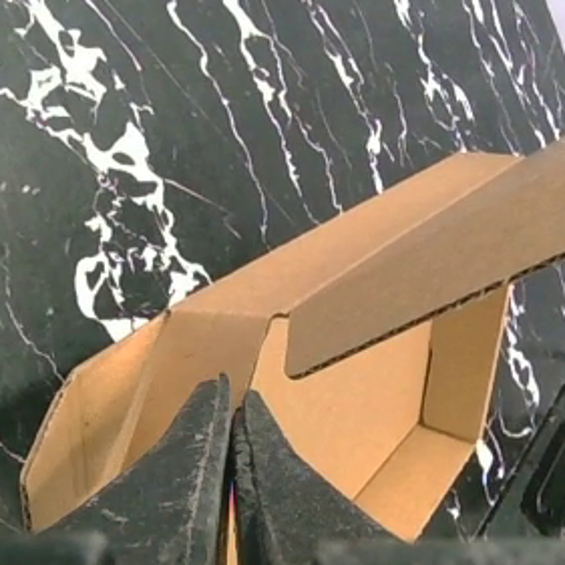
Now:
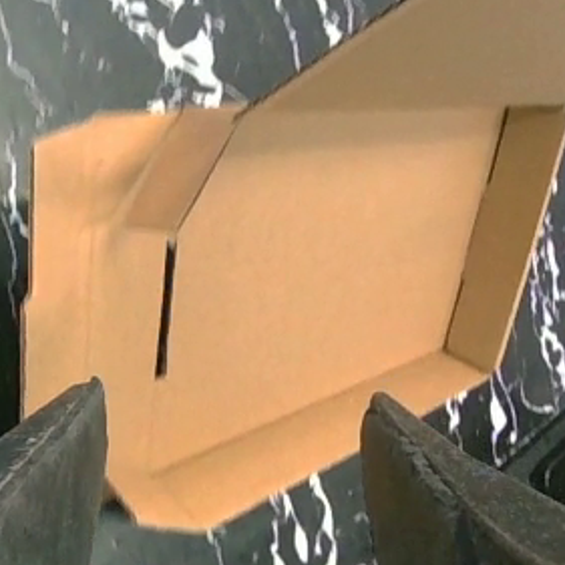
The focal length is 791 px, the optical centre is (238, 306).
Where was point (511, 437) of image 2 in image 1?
[499, 473]
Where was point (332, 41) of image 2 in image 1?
[266, 97]
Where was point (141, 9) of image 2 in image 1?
[60, 111]
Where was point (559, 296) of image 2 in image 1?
[518, 311]
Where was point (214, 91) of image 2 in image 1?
[154, 188]
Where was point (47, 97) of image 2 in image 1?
out of view
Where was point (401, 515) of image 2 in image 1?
on the gripper
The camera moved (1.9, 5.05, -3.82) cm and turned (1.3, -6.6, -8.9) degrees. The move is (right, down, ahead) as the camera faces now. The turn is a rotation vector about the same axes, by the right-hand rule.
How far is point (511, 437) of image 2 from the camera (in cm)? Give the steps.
In image 1: (499, 473)
Lens distortion: small
With the camera's turn undone = (499, 473) rotated by (-1.3, 6.6, 8.9) degrees = (573, 547)
Disparity in y = 547 - 437 = 110 px
Pixels from centre = 547 - 306 = 241 px
Depth = (focal length * move down - pixels from centre * move ahead) / disparity = (791 * 5.05 - 241 * (-3.82)) / 110 = (3994.55 - (-920.62)) / 110 = 4915.17 / 110 = 44.7 cm
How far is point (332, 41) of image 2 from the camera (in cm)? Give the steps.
In image 1: (266, 97)
Lens distortion: small
With the camera's turn undone = (266, 97) rotated by (-1.3, 6.6, 8.9) degrees = (388, 127)
Disparity in y = 127 - 41 = 86 px
Pixels from centre = 127 - 306 = -179 px
Depth = (focal length * move down - pixels from centre * move ahead) / disparity = (791 * 5.05 - (-179) * (-3.82)) / 86 = (3994.55 - 683.78) / 86 = 3310.77 / 86 = 38.5 cm
